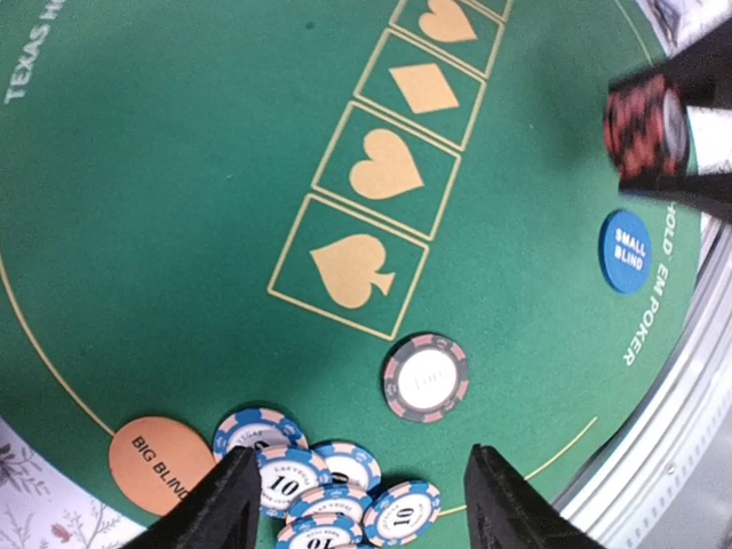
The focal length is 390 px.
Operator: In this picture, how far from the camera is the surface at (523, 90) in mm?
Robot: 178 mm
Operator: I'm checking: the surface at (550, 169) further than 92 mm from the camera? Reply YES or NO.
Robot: YES
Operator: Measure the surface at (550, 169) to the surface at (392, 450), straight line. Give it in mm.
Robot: 157 mm
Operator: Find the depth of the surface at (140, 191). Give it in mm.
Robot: 137 mm
